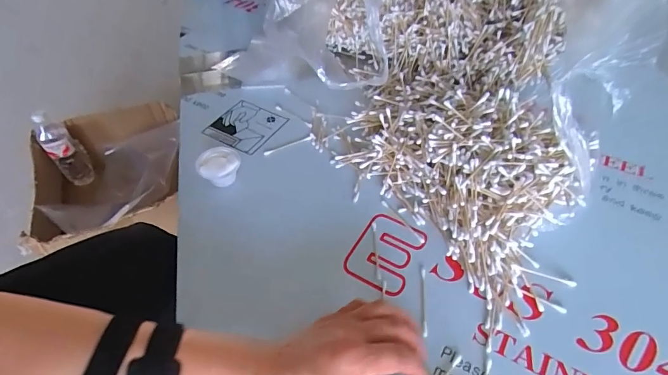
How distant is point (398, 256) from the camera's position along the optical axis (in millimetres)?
437

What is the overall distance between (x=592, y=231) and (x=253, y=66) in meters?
0.54

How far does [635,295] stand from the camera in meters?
0.41

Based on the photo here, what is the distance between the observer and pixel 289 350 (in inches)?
11.97

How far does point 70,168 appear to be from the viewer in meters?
1.05

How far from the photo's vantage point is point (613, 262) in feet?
1.42

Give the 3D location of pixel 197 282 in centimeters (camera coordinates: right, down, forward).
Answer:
(-20.7, 14.4, 59.9)

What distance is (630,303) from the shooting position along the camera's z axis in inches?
15.85

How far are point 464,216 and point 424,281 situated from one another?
83mm

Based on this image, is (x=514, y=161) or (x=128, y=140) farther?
(x=128, y=140)

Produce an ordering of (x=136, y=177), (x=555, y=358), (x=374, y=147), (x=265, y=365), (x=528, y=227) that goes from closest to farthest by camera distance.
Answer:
1. (x=265, y=365)
2. (x=555, y=358)
3. (x=528, y=227)
4. (x=374, y=147)
5. (x=136, y=177)

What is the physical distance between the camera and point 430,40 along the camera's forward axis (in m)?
0.59

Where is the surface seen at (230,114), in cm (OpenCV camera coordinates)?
(-15.7, -11.0, 59.9)

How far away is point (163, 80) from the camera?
135.0 cm

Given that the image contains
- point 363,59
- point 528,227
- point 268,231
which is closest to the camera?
point 528,227

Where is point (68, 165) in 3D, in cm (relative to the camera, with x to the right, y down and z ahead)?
(-70.1, -5.9, 104.1)

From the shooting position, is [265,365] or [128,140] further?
[128,140]

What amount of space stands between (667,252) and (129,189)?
1095mm

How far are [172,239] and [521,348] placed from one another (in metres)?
0.38

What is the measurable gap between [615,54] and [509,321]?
0.930ft

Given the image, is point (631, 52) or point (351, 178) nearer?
point (631, 52)

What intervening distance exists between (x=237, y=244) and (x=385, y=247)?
23.6 cm

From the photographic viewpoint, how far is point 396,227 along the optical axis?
462 mm
